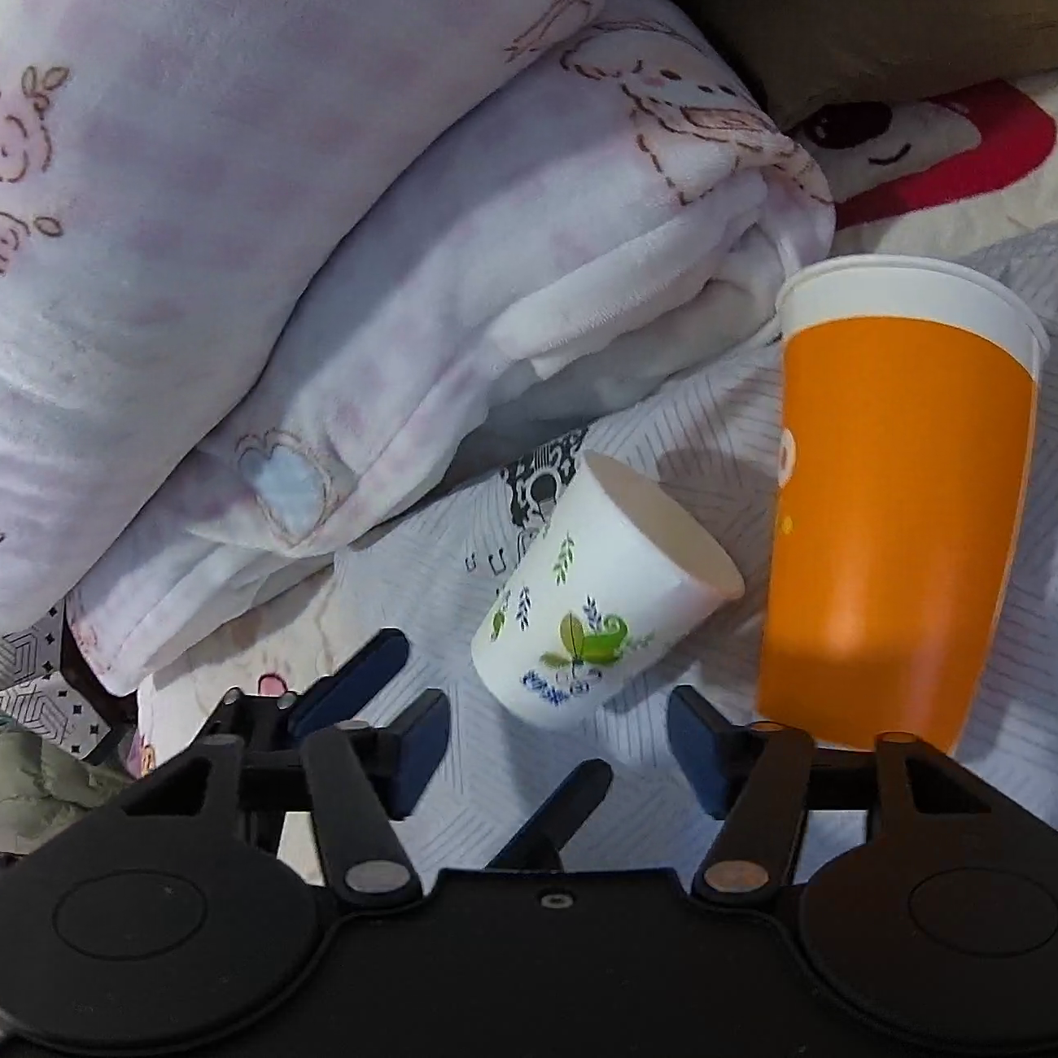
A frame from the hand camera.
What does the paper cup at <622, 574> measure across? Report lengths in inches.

It's about 2 in across.

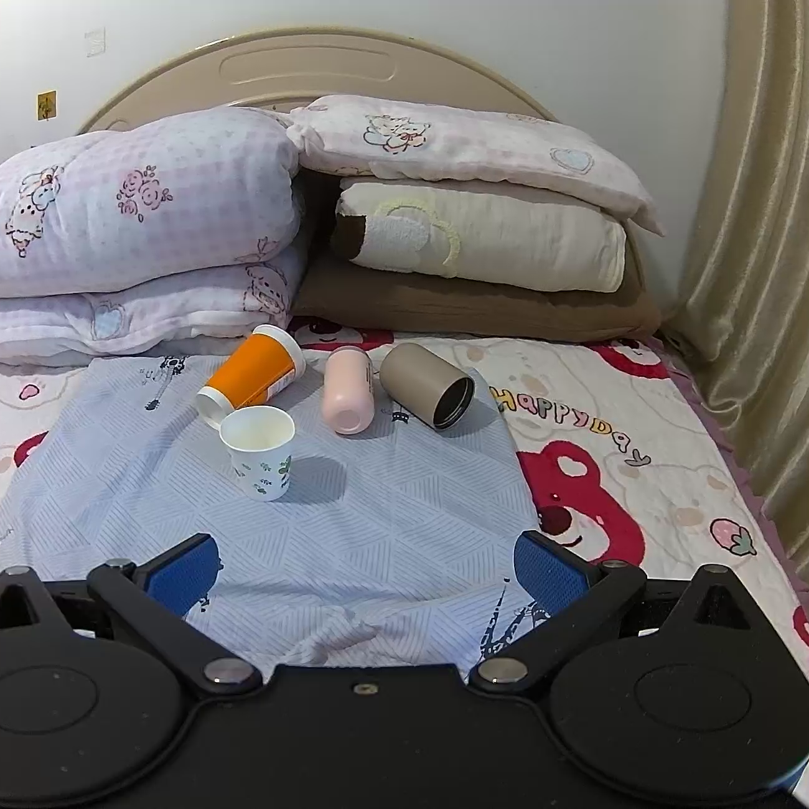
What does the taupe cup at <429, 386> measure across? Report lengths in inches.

It's about 3 in across.

